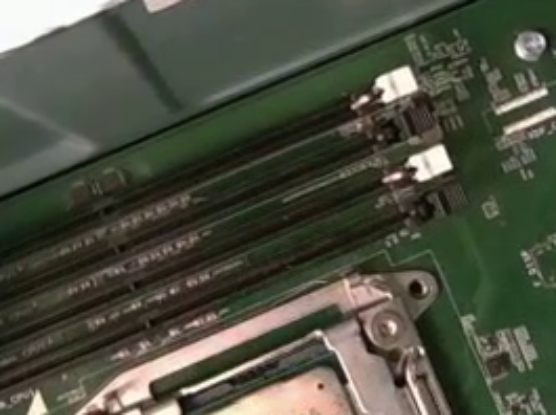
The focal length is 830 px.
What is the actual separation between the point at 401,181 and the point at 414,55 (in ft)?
0.110

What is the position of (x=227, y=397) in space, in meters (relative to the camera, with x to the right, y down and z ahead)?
(-0.013, 0.048, 0.210)

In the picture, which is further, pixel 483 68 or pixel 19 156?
pixel 483 68

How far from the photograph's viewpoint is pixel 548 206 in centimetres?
21.8

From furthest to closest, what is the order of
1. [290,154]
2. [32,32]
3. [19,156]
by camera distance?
[290,154], [19,156], [32,32]

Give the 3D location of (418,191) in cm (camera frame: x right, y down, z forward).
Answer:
(3.6, -0.4, 21.2)

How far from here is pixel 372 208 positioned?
0.701ft

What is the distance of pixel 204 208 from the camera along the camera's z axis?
214 millimetres

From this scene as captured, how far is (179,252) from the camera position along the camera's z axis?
21.4cm

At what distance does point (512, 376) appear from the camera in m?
0.217

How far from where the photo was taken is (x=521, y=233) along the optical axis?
0.217 metres

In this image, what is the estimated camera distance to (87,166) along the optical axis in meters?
0.211

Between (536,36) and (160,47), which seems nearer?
(160,47)

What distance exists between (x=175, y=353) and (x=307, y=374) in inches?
1.36

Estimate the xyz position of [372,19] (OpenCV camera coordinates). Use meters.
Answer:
(0.022, -0.044, 0.194)

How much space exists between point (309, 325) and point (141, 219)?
5.1 cm

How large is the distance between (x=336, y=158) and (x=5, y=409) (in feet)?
0.352

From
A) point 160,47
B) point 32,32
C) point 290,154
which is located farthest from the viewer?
point 290,154

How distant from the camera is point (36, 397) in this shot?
21.4 cm

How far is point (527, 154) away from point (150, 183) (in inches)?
3.87

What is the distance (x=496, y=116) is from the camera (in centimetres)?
21.7

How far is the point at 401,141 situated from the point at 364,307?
0.043 m
